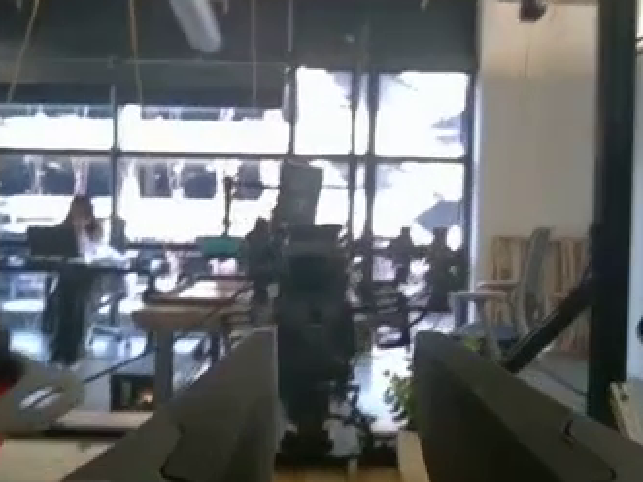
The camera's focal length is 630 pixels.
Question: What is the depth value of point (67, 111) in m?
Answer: 4.47

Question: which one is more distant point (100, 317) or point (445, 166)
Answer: point (445, 166)

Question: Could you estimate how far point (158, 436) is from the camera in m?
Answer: 0.07

